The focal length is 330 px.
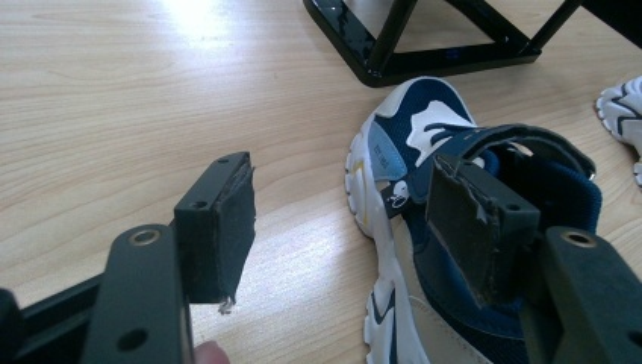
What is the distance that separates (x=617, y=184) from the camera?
0.30 metres

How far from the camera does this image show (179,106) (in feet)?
0.73

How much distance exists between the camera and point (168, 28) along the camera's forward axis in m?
0.26

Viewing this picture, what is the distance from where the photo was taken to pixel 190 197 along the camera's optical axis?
0.256 feet

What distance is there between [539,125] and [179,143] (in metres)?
0.33

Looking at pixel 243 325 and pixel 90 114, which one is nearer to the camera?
pixel 243 325

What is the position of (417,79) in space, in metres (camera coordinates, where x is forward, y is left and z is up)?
(0.227, -0.068, 0.070)

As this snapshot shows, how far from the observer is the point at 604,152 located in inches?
12.86

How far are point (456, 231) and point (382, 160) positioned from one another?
0.332 ft

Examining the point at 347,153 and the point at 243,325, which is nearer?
the point at 243,325

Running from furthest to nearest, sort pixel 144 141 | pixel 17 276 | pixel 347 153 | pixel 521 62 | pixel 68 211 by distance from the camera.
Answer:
1. pixel 521 62
2. pixel 347 153
3. pixel 144 141
4. pixel 68 211
5. pixel 17 276

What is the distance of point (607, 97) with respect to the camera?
1.133ft

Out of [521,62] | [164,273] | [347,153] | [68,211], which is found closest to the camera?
[164,273]

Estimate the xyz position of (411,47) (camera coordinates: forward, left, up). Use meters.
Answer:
(0.343, -0.096, 0.140)

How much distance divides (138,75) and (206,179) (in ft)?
0.61

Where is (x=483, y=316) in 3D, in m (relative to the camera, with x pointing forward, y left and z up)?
(0.098, -0.050, -0.041)

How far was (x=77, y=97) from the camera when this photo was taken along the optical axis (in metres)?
0.20

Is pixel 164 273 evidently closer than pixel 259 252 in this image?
Yes

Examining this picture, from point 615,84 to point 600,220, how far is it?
27.2 cm

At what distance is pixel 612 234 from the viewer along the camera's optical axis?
0.855 feet

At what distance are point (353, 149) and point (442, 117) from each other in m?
0.06

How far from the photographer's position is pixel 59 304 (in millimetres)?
61

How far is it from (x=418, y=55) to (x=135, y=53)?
244mm
